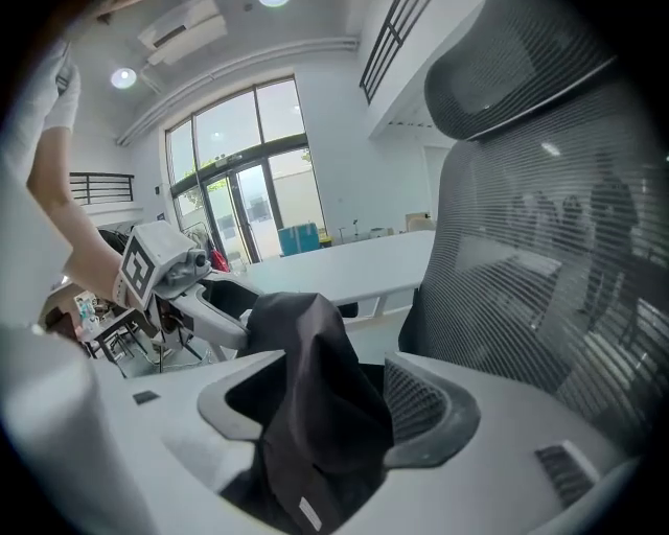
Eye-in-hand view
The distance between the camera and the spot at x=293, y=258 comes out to 0.77 meters.
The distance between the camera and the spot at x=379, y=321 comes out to 0.66 meters.
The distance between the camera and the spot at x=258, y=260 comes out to 3.40 meters.
